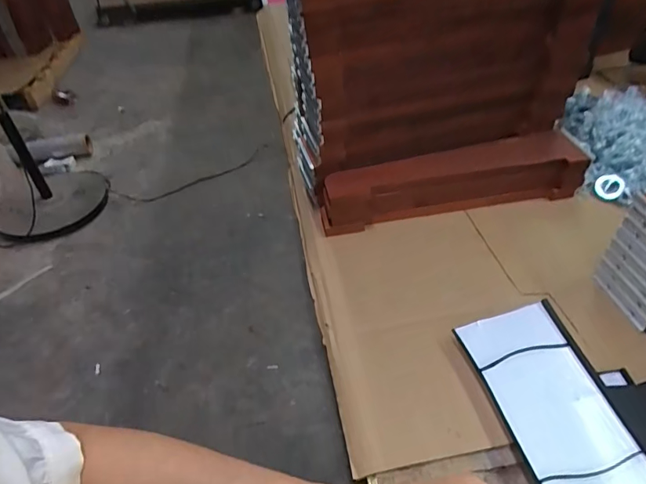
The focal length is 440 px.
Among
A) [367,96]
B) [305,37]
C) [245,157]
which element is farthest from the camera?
[245,157]

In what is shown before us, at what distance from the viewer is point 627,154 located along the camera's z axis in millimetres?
637

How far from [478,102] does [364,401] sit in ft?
1.345

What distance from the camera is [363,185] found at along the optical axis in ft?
1.846

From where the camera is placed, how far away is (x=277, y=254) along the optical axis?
1.604m

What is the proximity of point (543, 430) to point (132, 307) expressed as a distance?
4.194ft

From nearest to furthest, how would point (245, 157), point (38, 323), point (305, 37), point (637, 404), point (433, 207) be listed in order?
point (637, 404), point (305, 37), point (433, 207), point (38, 323), point (245, 157)

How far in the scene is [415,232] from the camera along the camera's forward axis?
577 mm

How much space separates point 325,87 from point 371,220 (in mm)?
179

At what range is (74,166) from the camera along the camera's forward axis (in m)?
1.974

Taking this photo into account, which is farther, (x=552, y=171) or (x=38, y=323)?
(x=38, y=323)

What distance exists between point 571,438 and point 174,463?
0.309 m

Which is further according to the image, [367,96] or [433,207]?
[433,207]

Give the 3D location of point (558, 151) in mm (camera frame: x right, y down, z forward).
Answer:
(313, -120, 589)

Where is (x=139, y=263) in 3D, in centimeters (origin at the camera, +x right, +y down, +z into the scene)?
(-64.8, 7.6, 156.9)

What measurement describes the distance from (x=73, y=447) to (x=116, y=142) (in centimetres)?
216.0

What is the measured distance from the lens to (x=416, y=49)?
0.537 metres

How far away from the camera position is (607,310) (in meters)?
0.482

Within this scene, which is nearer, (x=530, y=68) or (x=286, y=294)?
(x=530, y=68)

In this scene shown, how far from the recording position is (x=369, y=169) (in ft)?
1.900

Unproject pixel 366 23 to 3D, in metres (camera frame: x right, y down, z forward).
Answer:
(0.048, -0.242, 0.490)

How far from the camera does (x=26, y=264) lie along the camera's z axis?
1568mm

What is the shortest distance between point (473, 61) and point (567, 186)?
21.5 centimetres
